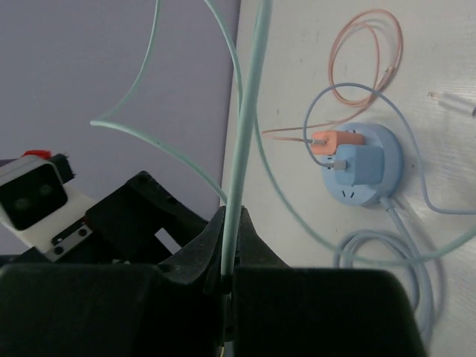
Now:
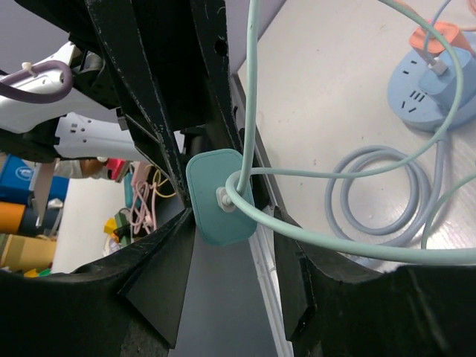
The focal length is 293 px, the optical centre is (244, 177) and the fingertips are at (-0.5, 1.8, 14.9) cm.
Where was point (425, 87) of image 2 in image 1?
[343, 181]
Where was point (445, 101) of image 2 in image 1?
[365, 181]
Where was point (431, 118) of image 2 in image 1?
[369, 195]
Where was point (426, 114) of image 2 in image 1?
[364, 194]
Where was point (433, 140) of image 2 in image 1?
[385, 210]
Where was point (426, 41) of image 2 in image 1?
[320, 149]
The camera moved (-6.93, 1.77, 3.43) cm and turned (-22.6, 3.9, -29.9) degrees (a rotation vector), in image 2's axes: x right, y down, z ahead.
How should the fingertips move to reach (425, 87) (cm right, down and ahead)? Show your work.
Match in image 1: (343, 181)
Lens distortion: small
Corrected for the turn = (343, 181) rotated by (22.6, -3.9, 29.9) degrees = (340, 113)
Parallax in x = 340 − 425 = -85 px
Pixels from centre = 340 − 244 = 96 px
Depth = (focal length × move right − pixels from centre × move ahead) ÷ parallax = (293 × (-6.93) − 96 × 3.43) ÷ (-85) = (-2030.49 − 329.28) ÷ (-85) = -2359.77 ÷ (-85) = 27.8 cm
Right of the camera ≈ 17.5 cm
Down from the camera ≈ -8.6 cm
From the fingertips = (right, down, depth) − fingertips = (17.5, -8.6, 27.8) − (-0.5, 1.8, 14.9) = (18.0, -10.4, 12.9) cm
Would the fingertips close on that exact spot? no
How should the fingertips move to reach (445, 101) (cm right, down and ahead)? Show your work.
Match in image 1: (365, 181)
Lens distortion: small
Corrected for the turn = (365, 181) rotated by (22.6, -3.9, 29.9) degrees = (358, 125)
Parallax in x = 358 − 445 = -87 px
Pixels from centre = 358 − 244 = 114 px
Depth = (focal length × move right − pixels from centre × move ahead) ÷ parallax = (293 × (-6.93) − 114 × 3.43) ÷ (-87) = (-2030.49 − 391.02) ÷ (-87) = -2421.51 ÷ (-87) = 27.8 cm
Right of the camera ≈ 19.4 cm
Down from the camera ≈ -7.3 cm
From the fingertips = (right, down, depth) − fingertips = (19.4, -7.3, 27.8) − (-0.5, 1.8, 14.9) = (19.9, -9.1, 12.9) cm
Would the fingertips close on that exact spot? no
